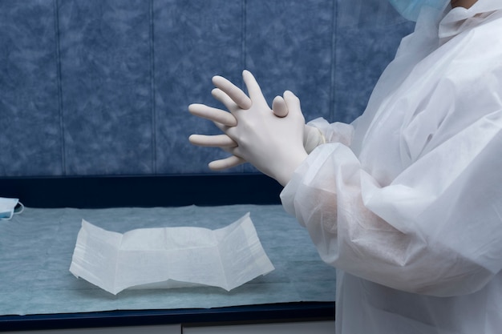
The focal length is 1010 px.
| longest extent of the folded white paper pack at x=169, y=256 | 0.33 metres |
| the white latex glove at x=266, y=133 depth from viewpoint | 1.43 metres |
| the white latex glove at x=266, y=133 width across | 0.11 metres |
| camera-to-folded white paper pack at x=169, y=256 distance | 1.75 metres |
